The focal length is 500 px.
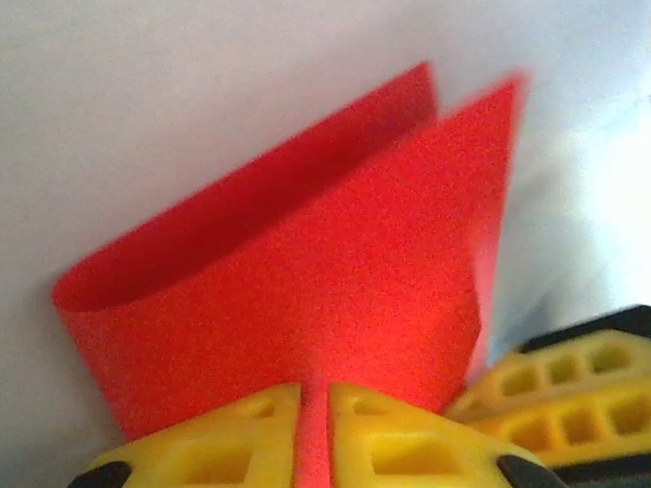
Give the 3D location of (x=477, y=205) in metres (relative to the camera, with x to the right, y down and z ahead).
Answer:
(0.043, -0.011, 0.142)

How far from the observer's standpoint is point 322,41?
95mm

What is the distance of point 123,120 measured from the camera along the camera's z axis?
0.073 metres

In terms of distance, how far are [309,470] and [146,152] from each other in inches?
3.03

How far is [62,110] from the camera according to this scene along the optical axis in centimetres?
6.7

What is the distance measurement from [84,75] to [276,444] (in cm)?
5.8

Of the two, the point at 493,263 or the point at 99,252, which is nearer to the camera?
the point at 99,252

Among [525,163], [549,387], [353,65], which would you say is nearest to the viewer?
[353,65]

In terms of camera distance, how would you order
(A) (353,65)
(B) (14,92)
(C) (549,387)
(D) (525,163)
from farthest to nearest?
(D) (525,163), (C) (549,387), (A) (353,65), (B) (14,92)

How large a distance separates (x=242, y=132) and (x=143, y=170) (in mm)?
19

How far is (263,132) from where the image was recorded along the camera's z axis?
9.0 centimetres

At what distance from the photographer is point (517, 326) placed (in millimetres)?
179

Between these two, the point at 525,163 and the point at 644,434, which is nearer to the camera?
the point at 644,434

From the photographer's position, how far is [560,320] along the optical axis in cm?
20.4

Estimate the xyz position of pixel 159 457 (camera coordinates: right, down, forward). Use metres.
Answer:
(-0.022, 0.028, 0.066)

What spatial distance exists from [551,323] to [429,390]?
0.081 metres

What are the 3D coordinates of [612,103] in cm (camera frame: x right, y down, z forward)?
(11.4, -5.6, 19.8)

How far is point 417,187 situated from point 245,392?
0.062m

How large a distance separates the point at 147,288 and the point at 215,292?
1.2cm

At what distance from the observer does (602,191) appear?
8.17 inches

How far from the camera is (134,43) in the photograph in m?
0.072

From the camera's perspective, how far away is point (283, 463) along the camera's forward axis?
6.6 centimetres
